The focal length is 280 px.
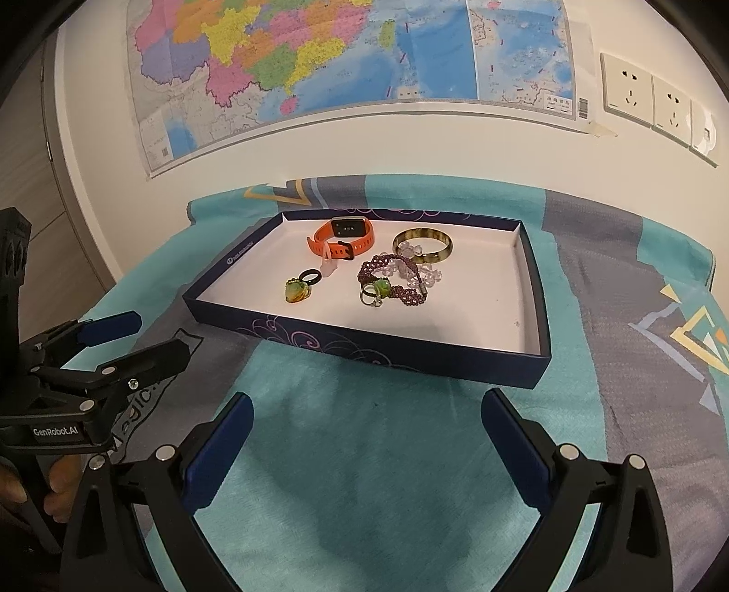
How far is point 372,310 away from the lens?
0.220 meters

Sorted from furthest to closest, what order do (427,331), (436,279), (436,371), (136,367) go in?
(436,279), (427,331), (436,371), (136,367)

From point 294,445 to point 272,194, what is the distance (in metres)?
0.422

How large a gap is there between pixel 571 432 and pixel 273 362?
203mm

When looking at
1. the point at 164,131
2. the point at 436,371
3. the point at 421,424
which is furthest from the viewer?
the point at 164,131

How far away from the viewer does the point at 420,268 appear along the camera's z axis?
24.6cm

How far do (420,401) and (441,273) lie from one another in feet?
0.415

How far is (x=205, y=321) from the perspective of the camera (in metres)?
0.232

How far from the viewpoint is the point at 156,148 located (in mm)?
482

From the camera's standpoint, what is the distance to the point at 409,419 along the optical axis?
14.5cm

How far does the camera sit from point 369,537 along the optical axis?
0.096 metres

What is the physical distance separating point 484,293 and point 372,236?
0.426 ft

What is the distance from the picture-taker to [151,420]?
15.5cm

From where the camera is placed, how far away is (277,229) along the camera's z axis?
0.349m

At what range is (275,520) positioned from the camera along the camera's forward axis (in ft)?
0.343

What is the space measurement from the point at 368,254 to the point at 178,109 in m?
0.549

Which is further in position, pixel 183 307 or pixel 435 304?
pixel 183 307

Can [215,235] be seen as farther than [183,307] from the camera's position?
Yes

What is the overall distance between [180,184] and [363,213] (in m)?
0.520

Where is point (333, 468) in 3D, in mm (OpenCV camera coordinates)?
(-16, 90, 128)

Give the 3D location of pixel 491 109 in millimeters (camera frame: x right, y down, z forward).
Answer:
(159, -240, 273)

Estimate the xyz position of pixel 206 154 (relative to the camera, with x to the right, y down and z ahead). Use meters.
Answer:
(-0.321, -0.296, 0.458)

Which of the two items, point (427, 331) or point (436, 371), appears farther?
point (427, 331)
